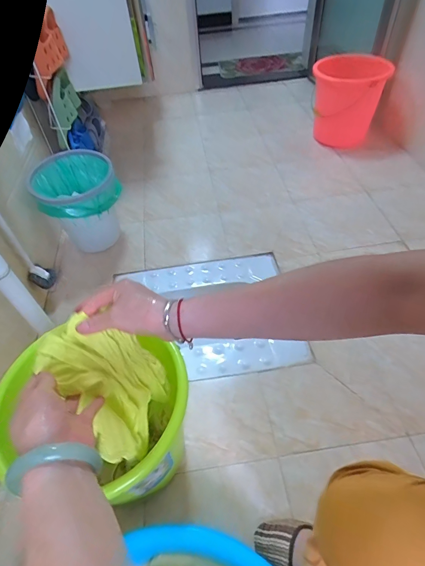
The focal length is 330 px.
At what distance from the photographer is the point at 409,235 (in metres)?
1.22

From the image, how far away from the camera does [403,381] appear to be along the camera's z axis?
824 mm

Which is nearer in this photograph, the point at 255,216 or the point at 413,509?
the point at 413,509

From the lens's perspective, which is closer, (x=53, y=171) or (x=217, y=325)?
(x=217, y=325)

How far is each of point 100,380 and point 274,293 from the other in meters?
0.23

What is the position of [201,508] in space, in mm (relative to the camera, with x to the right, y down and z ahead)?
(-22, 477, 696)

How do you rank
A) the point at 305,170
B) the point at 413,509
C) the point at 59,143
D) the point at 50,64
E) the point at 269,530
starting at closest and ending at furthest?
the point at 413,509, the point at 269,530, the point at 50,64, the point at 59,143, the point at 305,170

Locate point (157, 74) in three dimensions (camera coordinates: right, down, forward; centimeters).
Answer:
(-30.6, -116.0, 182.8)

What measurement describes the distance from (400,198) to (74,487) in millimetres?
1452

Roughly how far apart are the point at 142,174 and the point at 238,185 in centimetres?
41.7

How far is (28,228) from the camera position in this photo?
101.8 cm

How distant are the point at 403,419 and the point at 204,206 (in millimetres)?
952

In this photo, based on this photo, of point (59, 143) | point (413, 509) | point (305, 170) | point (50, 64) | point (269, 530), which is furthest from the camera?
point (305, 170)

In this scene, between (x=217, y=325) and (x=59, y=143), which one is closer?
(x=217, y=325)

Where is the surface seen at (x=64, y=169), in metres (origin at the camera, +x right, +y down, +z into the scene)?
(-0.494, -0.379, 1.100)

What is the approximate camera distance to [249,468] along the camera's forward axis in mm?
717

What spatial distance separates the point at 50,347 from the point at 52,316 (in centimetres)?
72.2

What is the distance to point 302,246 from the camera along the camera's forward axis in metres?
1.15

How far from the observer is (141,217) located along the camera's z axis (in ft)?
4.28

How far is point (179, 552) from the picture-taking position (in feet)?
1.74

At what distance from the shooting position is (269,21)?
7.627 feet

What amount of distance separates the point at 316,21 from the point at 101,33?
1230 mm

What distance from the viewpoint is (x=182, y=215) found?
4.254ft
